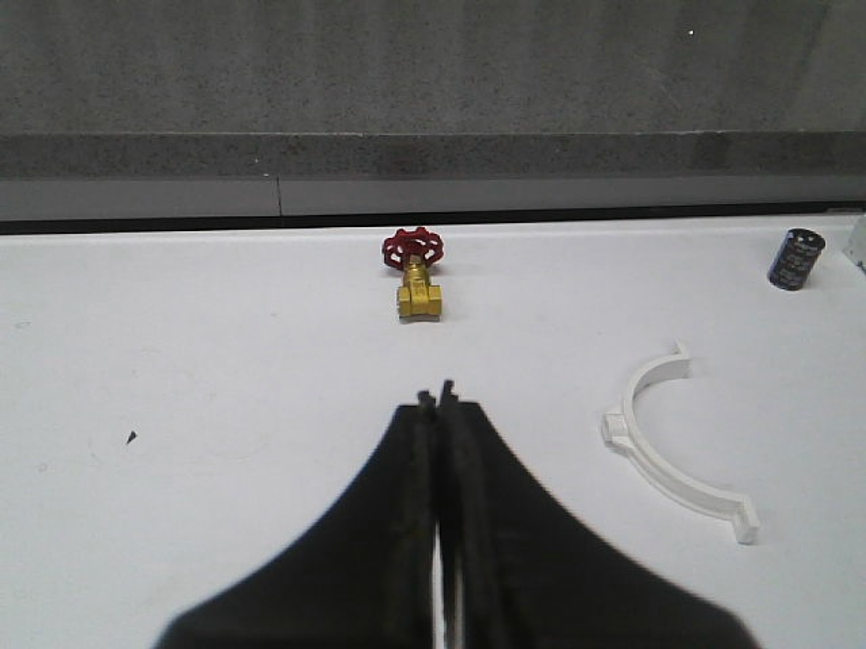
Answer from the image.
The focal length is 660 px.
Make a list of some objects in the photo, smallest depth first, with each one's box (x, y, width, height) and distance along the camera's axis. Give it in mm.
- white curved plastic part: [601, 342, 158, 202]; 438 mm
- black cylinder: [767, 229, 58, 62]; 552 mm
- brass valve with red handle: [382, 227, 62, 91]; 555 mm

